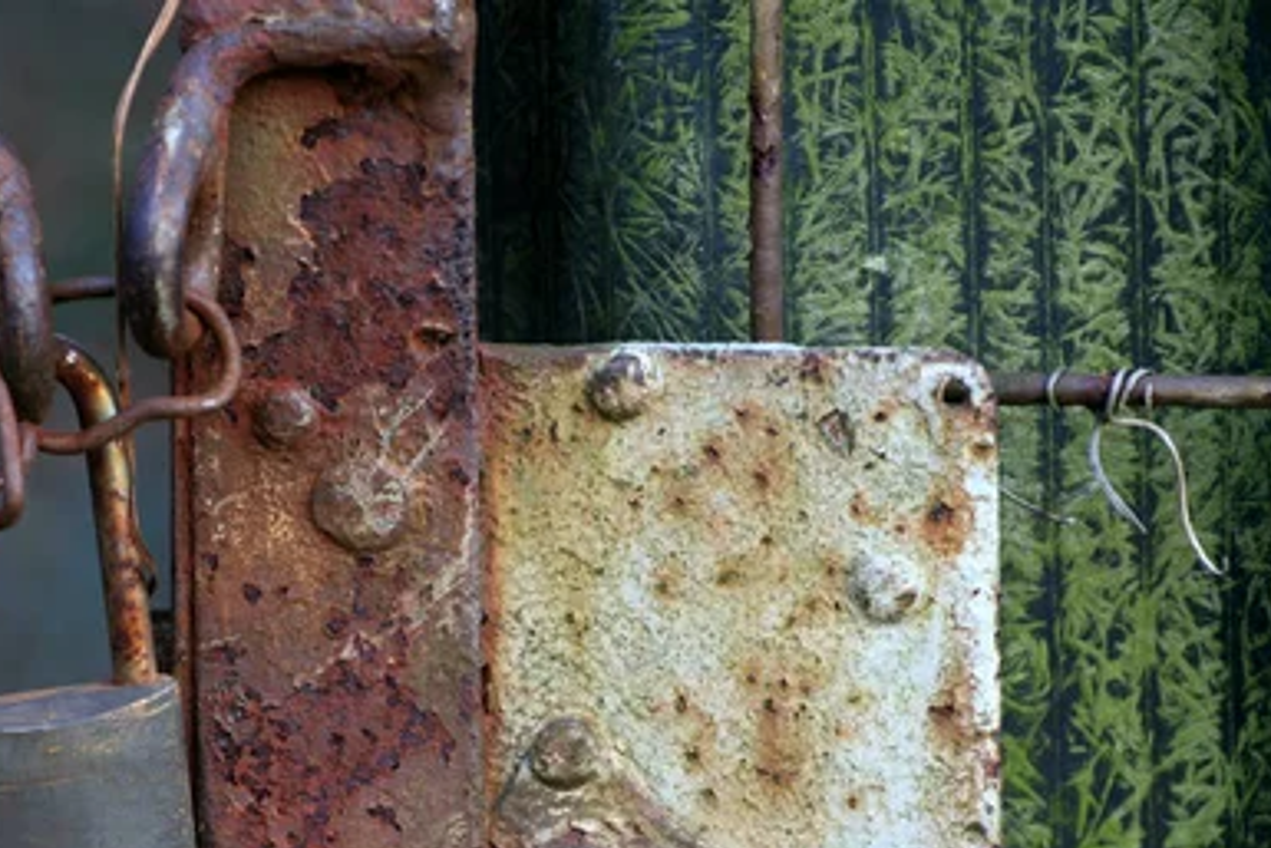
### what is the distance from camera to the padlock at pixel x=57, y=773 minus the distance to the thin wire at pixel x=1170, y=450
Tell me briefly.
Looks like -0.085 m.

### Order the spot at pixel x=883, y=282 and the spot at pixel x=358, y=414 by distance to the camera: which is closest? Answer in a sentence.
The spot at pixel x=358, y=414 sits closer.

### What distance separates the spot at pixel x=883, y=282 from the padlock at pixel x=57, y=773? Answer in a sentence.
I get 0.252 m.

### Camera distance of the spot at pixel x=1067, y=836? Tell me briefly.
Approximately 0.601 m.

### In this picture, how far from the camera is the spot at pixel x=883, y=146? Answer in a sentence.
Its depth is about 0.591 m.

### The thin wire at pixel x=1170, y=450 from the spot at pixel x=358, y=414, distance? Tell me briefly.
0.158 m

